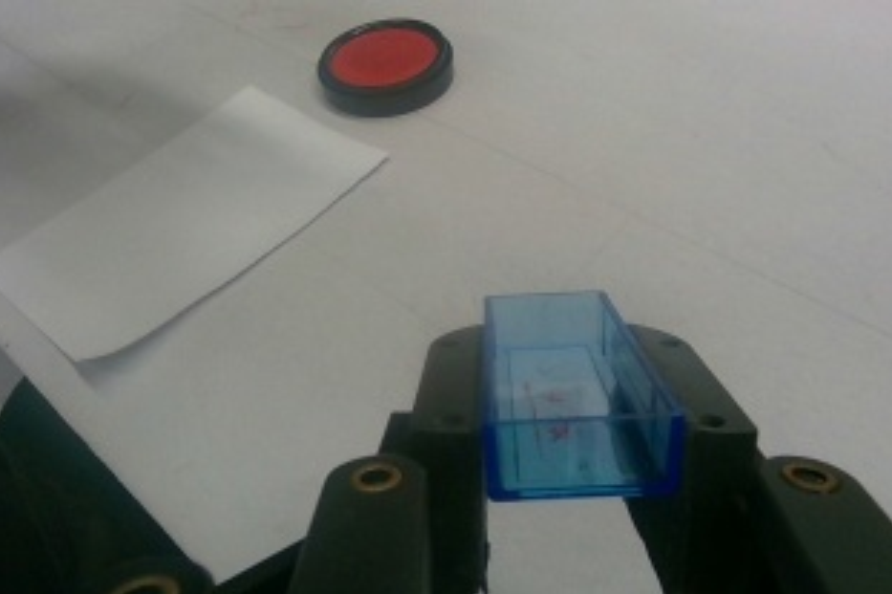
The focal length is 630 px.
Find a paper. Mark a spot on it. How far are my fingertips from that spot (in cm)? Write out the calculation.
Where the fingertips would meet: at (547, 379), depth: about 11.2 cm
Paper: at (162, 236), depth: about 26.5 cm
Ahead = object depth - fingertip depth = 26.5 - 11.2 = 15.3 cm
Right of the fingertips: about -15.2 cm
Down from the fingertips: about -5.2 cm
Straight-line distance = sqrt(ahead^2 + right^2 + down^2) = sqrt(15.3^2 + (-15.2)^2 + (-5.2)^2) = 22.2 cm
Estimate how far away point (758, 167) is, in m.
0.268
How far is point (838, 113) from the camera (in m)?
0.287
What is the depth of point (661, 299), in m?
0.229
